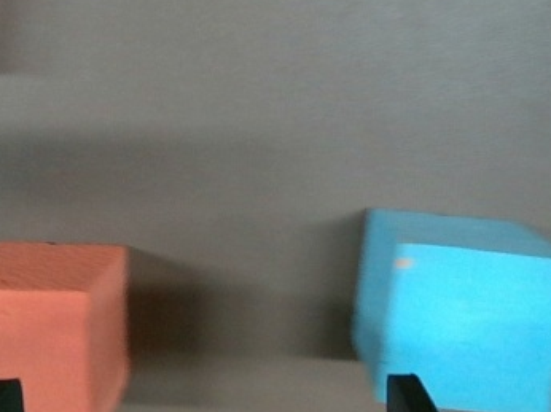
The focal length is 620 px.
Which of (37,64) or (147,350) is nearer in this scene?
(37,64)

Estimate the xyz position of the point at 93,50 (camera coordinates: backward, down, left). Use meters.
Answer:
(-0.254, -0.066, 0.078)

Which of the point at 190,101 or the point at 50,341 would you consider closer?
the point at 50,341

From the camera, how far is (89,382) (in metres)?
0.221

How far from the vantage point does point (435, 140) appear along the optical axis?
263mm

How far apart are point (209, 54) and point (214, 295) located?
105 millimetres

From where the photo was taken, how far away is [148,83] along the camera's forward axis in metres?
0.257

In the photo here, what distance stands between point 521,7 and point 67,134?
19.9 centimetres

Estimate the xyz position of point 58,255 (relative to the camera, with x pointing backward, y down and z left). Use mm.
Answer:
(-254, 20, 90)

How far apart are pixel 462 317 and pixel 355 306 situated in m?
0.066

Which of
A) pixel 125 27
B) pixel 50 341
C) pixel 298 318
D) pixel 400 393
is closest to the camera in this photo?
pixel 400 393

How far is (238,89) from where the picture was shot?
25.8 cm

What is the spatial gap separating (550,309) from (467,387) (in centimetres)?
3.9

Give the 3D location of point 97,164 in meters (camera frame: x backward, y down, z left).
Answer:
(-0.264, -0.018, 0.077)

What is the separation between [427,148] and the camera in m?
0.264

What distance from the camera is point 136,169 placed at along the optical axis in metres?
0.264

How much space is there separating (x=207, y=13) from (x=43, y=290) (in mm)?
128

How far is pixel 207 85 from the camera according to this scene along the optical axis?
0.258 meters

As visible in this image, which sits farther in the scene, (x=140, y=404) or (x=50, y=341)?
(x=140, y=404)

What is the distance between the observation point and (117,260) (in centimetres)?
25.6

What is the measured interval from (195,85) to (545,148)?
0.151 metres

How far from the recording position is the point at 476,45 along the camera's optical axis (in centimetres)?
25.6

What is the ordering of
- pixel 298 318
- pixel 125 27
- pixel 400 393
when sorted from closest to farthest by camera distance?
1. pixel 400 393
2. pixel 125 27
3. pixel 298 318
